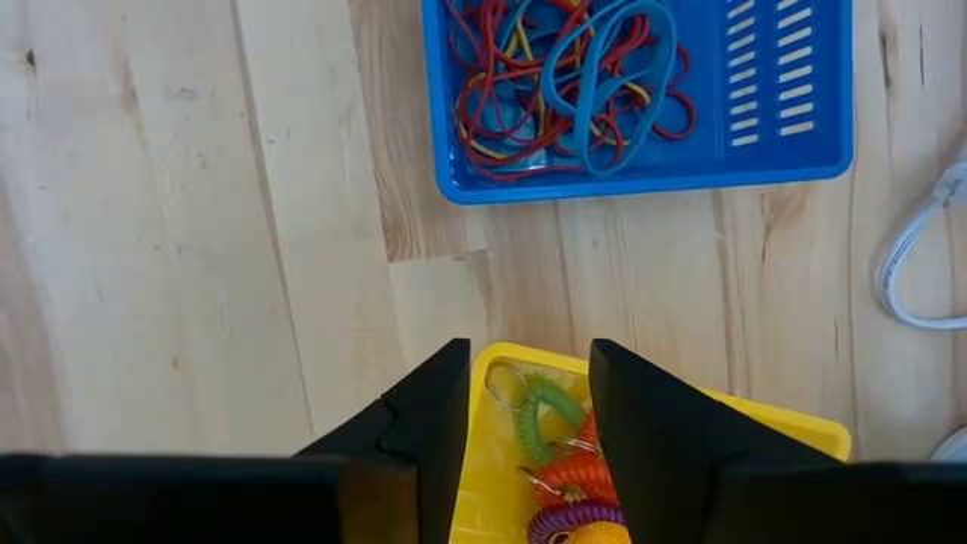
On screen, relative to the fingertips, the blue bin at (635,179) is higher.
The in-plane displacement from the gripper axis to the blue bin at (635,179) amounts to 42 millimeters right and 27 millimeters up.
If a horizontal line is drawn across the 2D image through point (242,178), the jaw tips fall below it.
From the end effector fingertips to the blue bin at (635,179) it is 91 millimeters.
